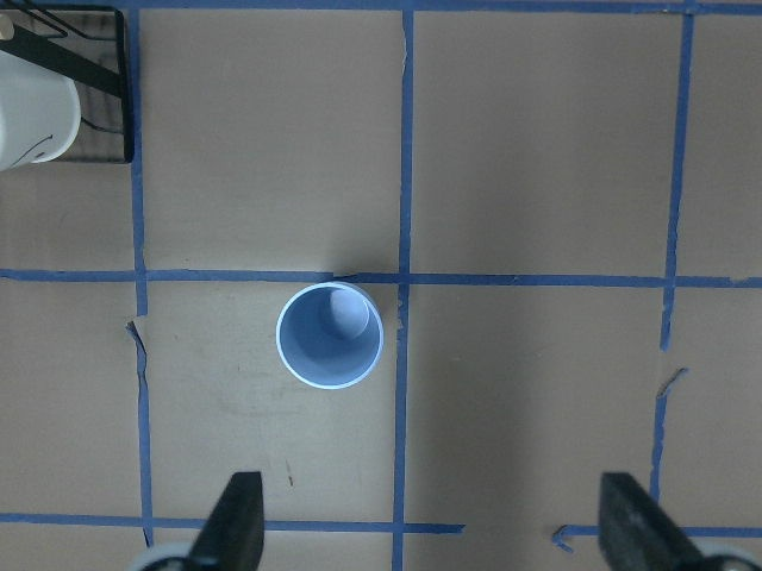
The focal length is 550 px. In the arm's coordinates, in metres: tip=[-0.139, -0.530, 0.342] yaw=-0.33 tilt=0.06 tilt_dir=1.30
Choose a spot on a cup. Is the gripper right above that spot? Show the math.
Cup: at (329, 332)
Going straight down, the gripper lands at: (402, 329)
Gap right in the image ~ -0.067 m
Gap up in the image ~ -0.001 m
Image right, in the arm's axes = (cos(yaw), sin(yaw)) = (cos(-0.33), sin(-0.33)) = (0.946, -0.324)
Image up, in the arm's axes = (-sin(yaw), cos(yaw)) = (0.324, 0.946)
Move = gap right * image right + gap up * image up = -0.067 * (0.946, -0.324) + (-0.001) * (0.324, 0.946) = (-0.064, 0.021) m
Target = tip + move = (-0.139, -0.530) + (-0.064, 0.021) = (-0.203, -0.509) m
Distance to move = sqrt((-0.064)**2 + 0.021**2) = 0.067 m
Lined up (within 0.02 m)? 0.067 >= 0.02, so no
